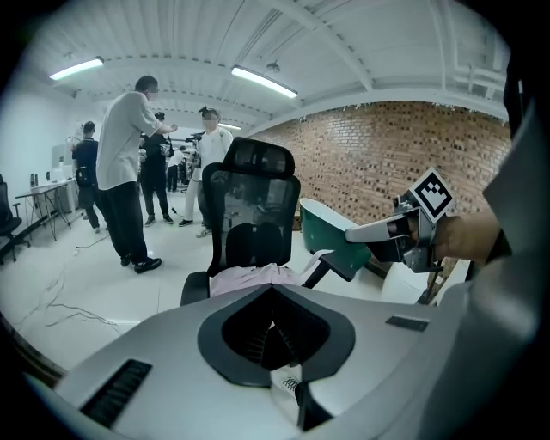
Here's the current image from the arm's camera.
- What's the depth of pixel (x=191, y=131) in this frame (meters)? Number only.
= 3.960
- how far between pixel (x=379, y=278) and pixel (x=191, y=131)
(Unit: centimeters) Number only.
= 674.9
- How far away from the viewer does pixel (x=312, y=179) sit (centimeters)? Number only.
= 252.4
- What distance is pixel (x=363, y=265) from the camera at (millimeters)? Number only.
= 1673
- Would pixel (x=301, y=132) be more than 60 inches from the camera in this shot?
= yes
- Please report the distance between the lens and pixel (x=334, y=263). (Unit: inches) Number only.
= 20.7
